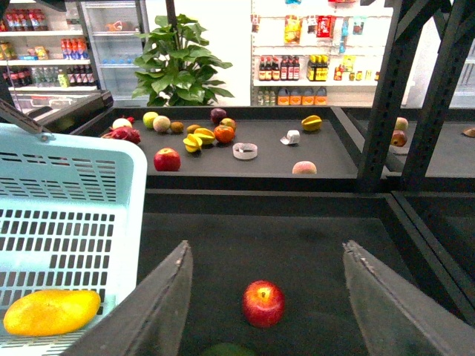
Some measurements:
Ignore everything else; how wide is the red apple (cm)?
7.6 centimeters
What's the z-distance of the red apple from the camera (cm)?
I'd estimate 52.8 centimeters.
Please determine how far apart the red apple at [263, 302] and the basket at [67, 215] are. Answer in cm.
Around 37.4 centimeters.
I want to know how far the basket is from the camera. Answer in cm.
50.2 centimeters, roughly.
